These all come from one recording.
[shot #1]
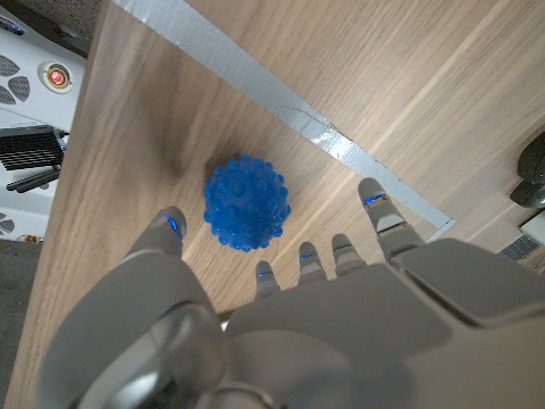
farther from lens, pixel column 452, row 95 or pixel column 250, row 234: pixel column 452, row 95
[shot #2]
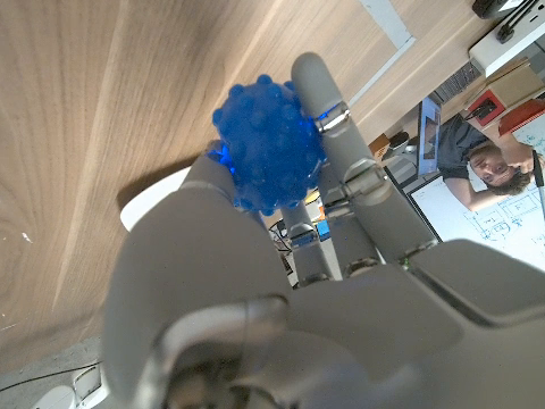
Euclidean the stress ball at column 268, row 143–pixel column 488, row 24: 541 mm
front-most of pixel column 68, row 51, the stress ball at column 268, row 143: the stress ball at column 268, row 143
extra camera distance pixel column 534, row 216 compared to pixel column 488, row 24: 1195 mm
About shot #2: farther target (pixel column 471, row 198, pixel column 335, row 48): pixel column 471, row 198
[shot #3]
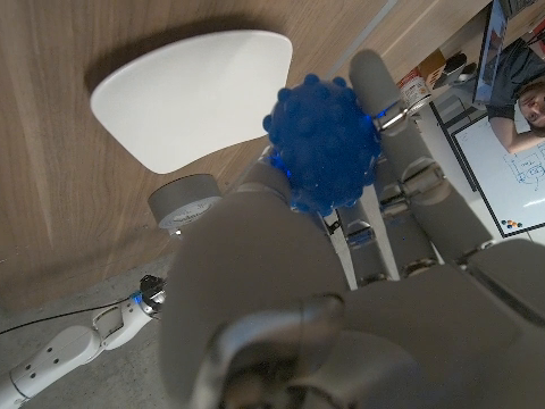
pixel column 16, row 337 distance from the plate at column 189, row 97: 1012 mm
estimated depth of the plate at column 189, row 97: 302 mm
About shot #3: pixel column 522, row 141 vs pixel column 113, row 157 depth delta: 883 mm
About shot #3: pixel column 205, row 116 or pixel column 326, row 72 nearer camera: pixel column 205, row 116
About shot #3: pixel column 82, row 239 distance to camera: 570 mm
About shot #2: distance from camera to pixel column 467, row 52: 505 mm
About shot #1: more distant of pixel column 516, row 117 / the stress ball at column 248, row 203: pixel column 516, row 117
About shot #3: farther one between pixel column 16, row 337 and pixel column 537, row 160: pixel column 537, row 160
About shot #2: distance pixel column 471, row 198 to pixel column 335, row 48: 1710 mm
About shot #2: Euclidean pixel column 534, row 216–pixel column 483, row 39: 1704 mm
